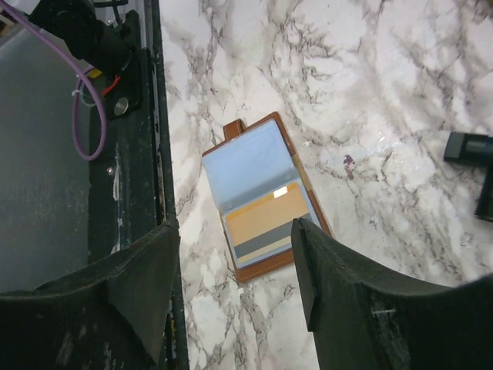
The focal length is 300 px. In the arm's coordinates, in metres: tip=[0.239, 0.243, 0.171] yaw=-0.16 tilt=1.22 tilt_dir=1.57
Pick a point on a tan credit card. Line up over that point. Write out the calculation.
Tan credit card: at (259, 227)
Where the gripper would land: (310, 255)
Gap right in the picture ~ -0.048 m
Gap up in the picture ~ 0.029 m
Picture right, in the arm's axes = (cos(yaw), sin(yaw)) = (cos(-0.16), sin(-0.16)) = (0.987, -0.159)
Picture up, in the arm's axes = (-sin(yaw), cos(yaw)) = (0.159, 0.987)
Move = gap right * picture right + gap up * picture up = -0.048 * (0.987, -0.159) + 0.029 * (0.159, 0.987) = (-0.043, 0.036) m
Target = tip + move = (0.239, 0.243) + (-0.043, 0.036) = (0.196, 0.279) m
Length of the move = sqrt((-0.043)**2 + 0.036**2) = 0.056 m
Already lined up (within 0.02 m)? 0.056 >= 0.02, so no
